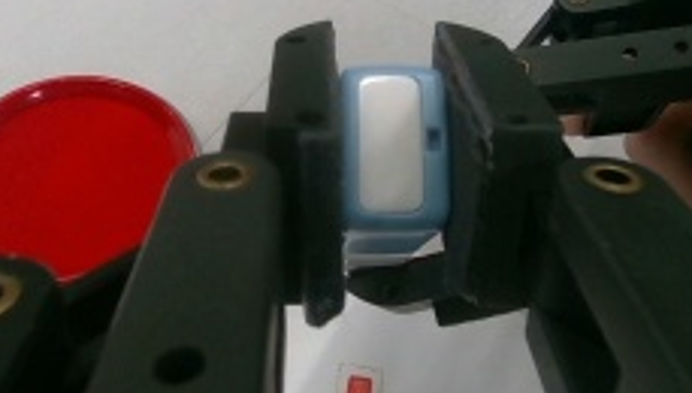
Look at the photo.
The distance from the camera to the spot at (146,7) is 25.7 cm.
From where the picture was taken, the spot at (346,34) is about 26.9 cm away.
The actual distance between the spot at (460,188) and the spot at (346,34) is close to 18.7 cm.
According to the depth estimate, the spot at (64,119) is 21.1 cm from the camera.
